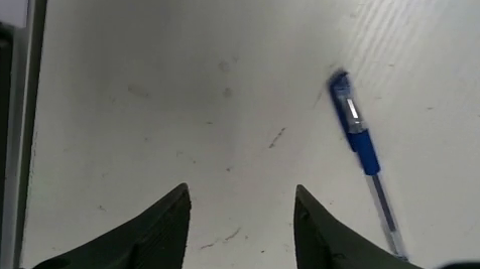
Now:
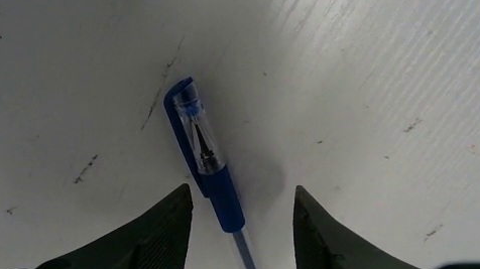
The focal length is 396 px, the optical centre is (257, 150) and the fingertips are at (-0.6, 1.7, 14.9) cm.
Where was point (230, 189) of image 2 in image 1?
[370, 144]
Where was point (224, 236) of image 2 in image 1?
[367, 178]
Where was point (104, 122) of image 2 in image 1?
[290, 105]
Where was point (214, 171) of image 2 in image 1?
[361, 131]
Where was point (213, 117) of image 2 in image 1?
[359, 95]
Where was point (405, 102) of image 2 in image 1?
out of view
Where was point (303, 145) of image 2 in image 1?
[417, 111]
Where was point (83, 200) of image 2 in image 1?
[274, 160]
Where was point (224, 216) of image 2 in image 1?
[367, 163]
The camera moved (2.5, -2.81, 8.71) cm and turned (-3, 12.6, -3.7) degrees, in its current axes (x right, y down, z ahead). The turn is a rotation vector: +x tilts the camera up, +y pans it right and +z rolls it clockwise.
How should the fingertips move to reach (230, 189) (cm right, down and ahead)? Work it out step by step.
Match in image 1: (370, 144)
Lens distortion: small
Corrected for the turn = (370, 144) rotated by (3, -12.6, 3.7) degrees = (281, 128)
Parallax in y = 128 − 189 = -61 px
Pixels from centre = 128 − 150 = -22 px
Depth = (focal length × move down − pixels from centre × move ahead) / parallax = (396 × (-2.81) − (-22) × 8.71) / (-61) = (-1112.76 − (-191.62)) / (-61) = -921.14 / (-61) = 15.1 cm
Right of the camera = (x − centre x) × depth / focal length = (230 − 257) × 15.1 / 396 = -1.0 cm
Down from the camera = (y − centre y) × depth / focal length = (189 − 150) × 15.1 / 396 = 1.5 cm
From the fingertips = (right, down, depth) − fingertips = (-1.0, 1.5, 15.1) − (-0.6, 1.7, 14.9) = (-0.4, -0.2, 0.2) cm
Is that point where the fingertips would close? yes
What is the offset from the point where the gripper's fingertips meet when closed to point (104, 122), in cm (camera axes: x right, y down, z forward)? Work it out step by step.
Match in image 1: (290, 105)
Lens distortion: small
Corrected for the turn = (290, 105) rotated by (3, -12.6, 3.7) degrees = (206, 83)
Parallax in x = 206 − 104 = 102 px
Pixels from centre = 206 − 257 = -51 px
Depth = (focal length × move right − pixels from centre × move ahead) / parallax = (396 × 2.5 − (-51) × 8.71) / 102 = (990 − (-444.21)) / 102 = 1434.21 / 102 = 14.1 cm
Right of the camera = (x − centre x) × depth / focal length = (104 − 257) × 14.1 / 396 = -5.4 cm
Down from the camera = (y − centre y) × depth / focal length = (122 − 150) × 14.1 / 396 = -1.0 cm
From the fingertips = (right, down, depth) − fingertips = (-5.4, -1.0, 14.1) − (-0.6, 1.7, 14.9) = (-4.8, -2.7, -0.8) cm
Is that point where the fingertips would close? no
